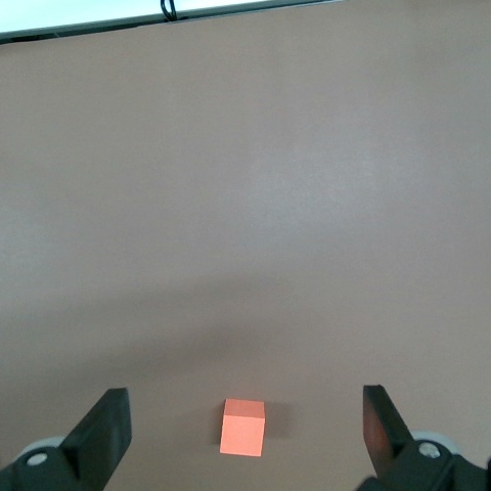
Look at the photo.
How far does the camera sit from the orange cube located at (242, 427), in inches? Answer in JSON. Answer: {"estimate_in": 23.4}
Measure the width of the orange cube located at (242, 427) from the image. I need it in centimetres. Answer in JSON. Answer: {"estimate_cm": 6.3}
